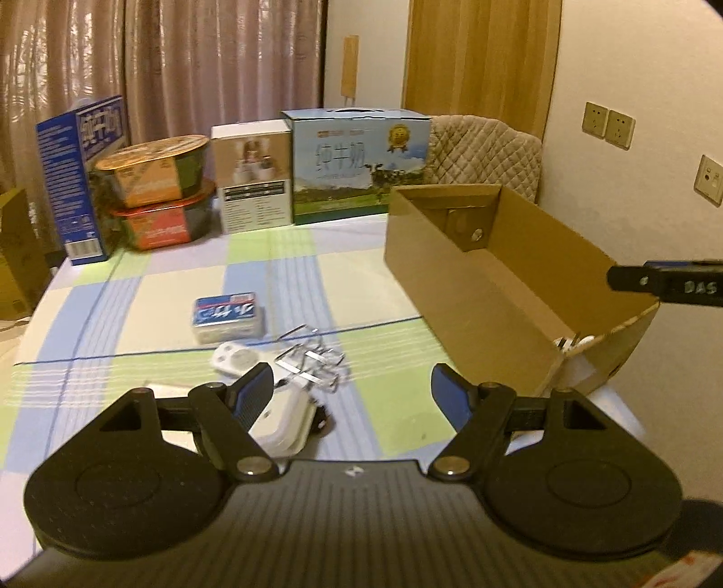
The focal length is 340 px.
**Judging from the image, how far is the spot at pixel (x=183, y=110) from the spot at pixel (x=543, y=48)? Use centimeters.**
138.4 cm.

**How much depth separates the spot at pixel (x=102, y=313) from the spot at pixel (x=489, y=109)? Use centimeters.**
35.7 cm.

**What is the true 3D distance from the spot at pixel (x=579, y=108) to the spot at pixel (x=102, y=313)? Use centimeters.**
117.2 cm.

**From the spot at pixel (x=489, y=109), how far is the spot at pixel (x=305, y=411)? Use centimeters.**
84.2 cm.

